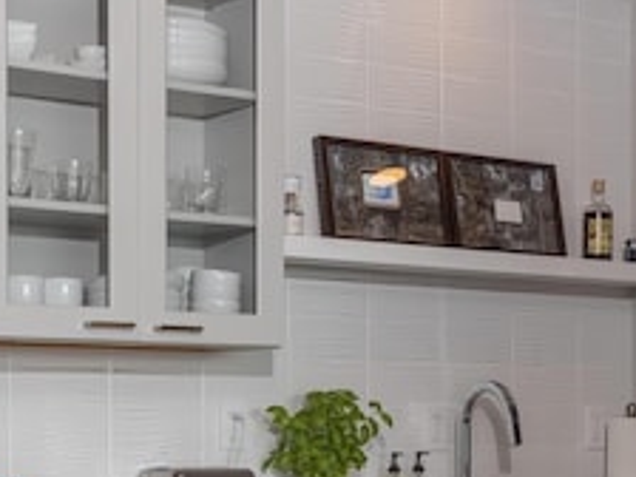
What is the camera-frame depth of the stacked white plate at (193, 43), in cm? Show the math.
Edges: (197, 12), (197, 84)
True size across the view ~ 15.7 cm
Apparent size = 84 - 12 = 72 px
Focal length ~ 1710 px
Distance from the camera = focal length * true size / apparent size = 1710 * 15.7 / 72 = 372.9 cm
